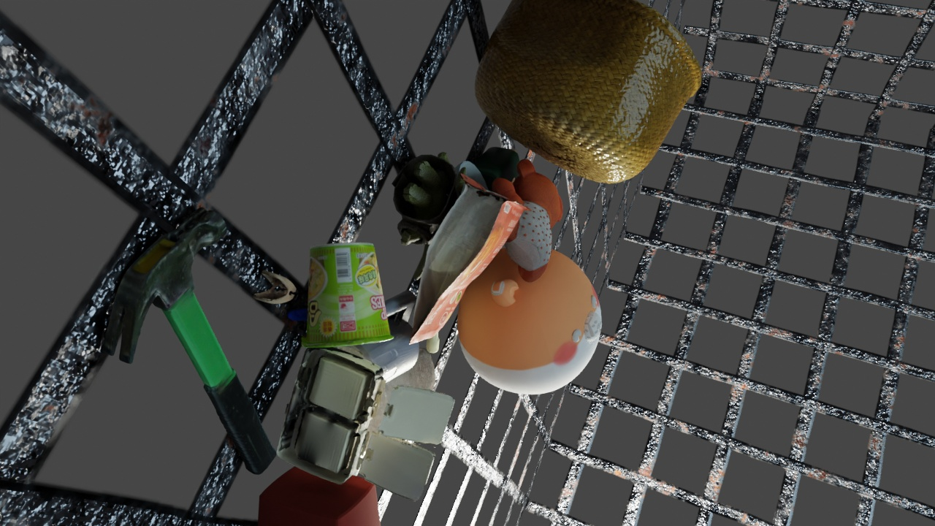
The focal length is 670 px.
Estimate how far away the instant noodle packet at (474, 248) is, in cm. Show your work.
Endpoints: (491, 191), (415, 343)
True size ≈ 22.7 cm
Apparent size = √((491 - 415)² + (343 - 191)²) = 170 px
Distance = focal length × true size / apparent size = 670 × 22.7 / 170 = 89.5 cm
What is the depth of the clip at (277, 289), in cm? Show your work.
Endpoints: (262, 274), (296, 287)
True size ≈ 3.7 cm
Apparent size = √((296 - 262)² + (287 - 274)²) = 36 px
Distance = focal length × true size / apparent size = 670 × 3.7 / 36 = 68.9 cm
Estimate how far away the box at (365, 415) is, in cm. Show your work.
Endpoints: (293, 391), (440, 443)
True size ≈ 18.1 cm
Apparent size = √((440 - 293)² + (443 - 391)²) = 156 px
Distance = focal length × true size / apparent size = 670 × 18.1 / 156 = 77.7 cm
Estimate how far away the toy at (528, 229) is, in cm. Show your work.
Endpoints: (518, 162), (543, 273)
True size ≈ 18.2 cm
Apparent size = √((543 - 518)² + (273 - 162)²) = 114 px
Distance = focal length × true size / apparent size = 670 × 18.2 / 114 = 107.0 cm
